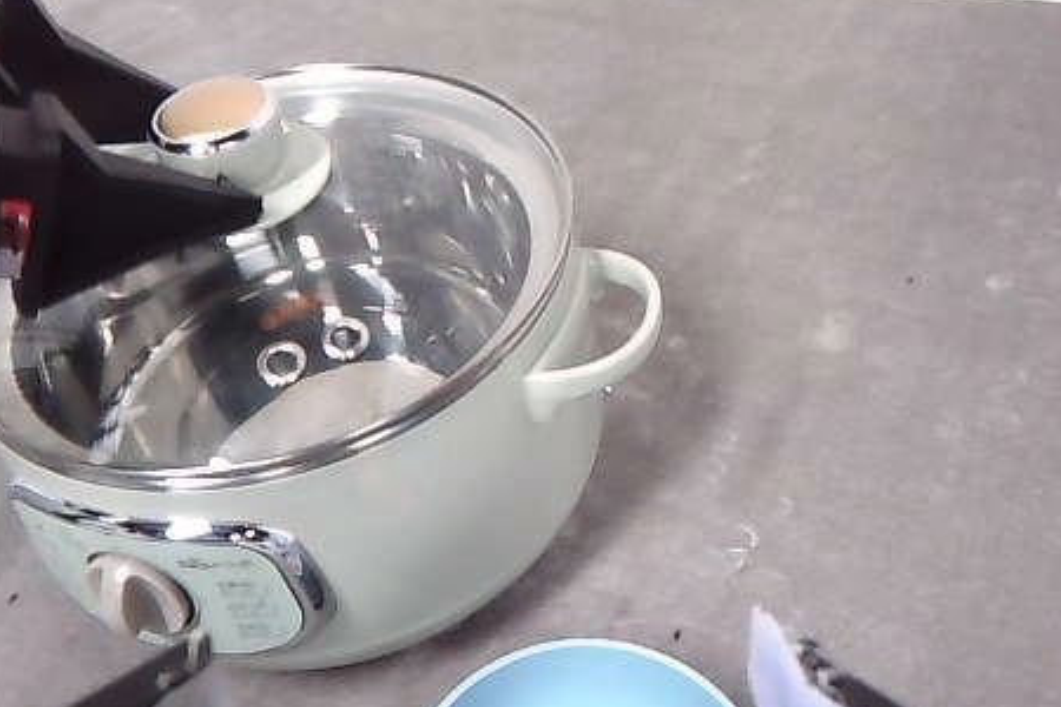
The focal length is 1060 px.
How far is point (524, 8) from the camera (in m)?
0.778
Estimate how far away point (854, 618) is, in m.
0.423
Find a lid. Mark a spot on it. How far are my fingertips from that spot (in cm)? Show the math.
Where the fingertips would meet: at (493, 661), depth ≈ 13.4 cm
Lid: at (265, 352), depth ≈ 48.7 cm
Ahead = object depth - fingertip depth = 48.7 - 13.4 = 35.3 cm
Right of the fingertips ≈ -10.5 cm
Down from the fingertips ≈ -7.3 cm
Total distance = √(ahead² + right² + down²) = √(35.3² + (-10.5)² + (-7.3)²) = 37.5 cm
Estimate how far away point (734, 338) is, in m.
0.533
